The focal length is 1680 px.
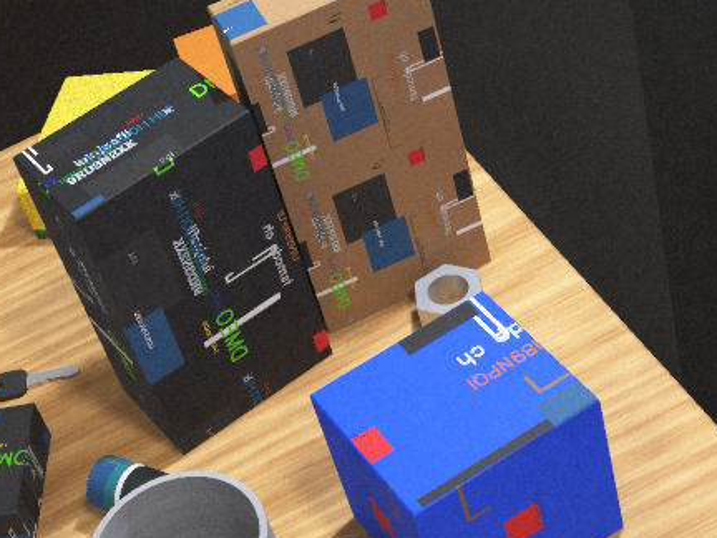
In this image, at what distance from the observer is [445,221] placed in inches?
32.52

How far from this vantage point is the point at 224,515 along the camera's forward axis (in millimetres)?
691

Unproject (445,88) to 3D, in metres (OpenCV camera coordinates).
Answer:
(0.040, -0.083, 0.777)

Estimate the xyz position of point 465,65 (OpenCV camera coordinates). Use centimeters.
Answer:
(12.8, -24.5, 203.2)

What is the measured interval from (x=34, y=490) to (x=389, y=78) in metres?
0.259

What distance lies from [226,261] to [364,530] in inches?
5.36

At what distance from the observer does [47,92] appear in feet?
7.203

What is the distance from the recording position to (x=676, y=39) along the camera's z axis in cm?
114.1

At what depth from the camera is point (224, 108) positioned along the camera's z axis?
0.730 metres

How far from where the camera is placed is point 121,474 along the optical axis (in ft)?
2.528

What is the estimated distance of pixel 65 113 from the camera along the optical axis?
0.965m

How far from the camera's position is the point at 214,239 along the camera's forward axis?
0.750 metres

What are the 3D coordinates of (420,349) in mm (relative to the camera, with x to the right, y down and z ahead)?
(26, 34, 704)

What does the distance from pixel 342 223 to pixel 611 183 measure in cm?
106.3

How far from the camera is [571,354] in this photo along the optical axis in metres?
0.798
